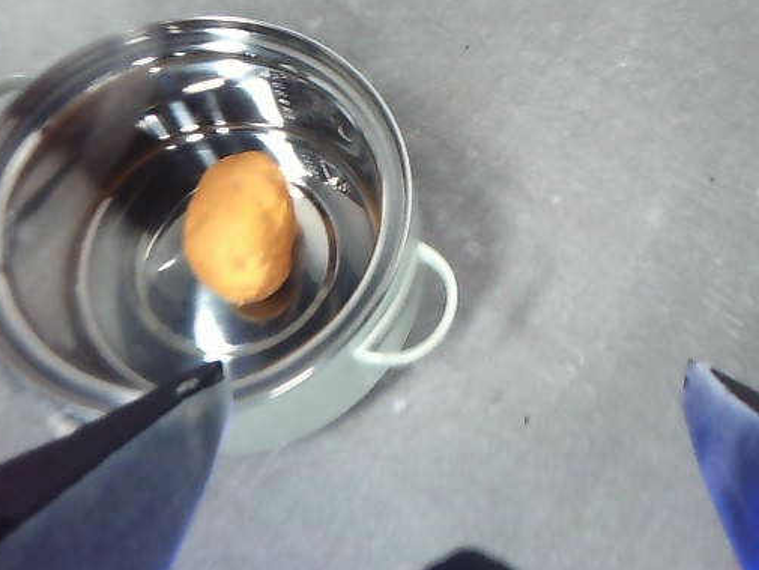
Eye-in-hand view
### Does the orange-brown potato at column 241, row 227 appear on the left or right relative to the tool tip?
Measured against the claw, the orange-brown potato at column 241, row 227 lies left.

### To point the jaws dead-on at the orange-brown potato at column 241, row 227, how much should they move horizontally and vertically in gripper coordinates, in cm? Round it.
To center the orange-brown potato at column 241, row 227 on the tool axis, the gripper moves 12 cm left and 6 cm down.

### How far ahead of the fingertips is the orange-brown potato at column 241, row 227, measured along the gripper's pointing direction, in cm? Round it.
For the fingertips to be even with the orange-brown potato at column 241, row 227, the arm must advance 25 cm.

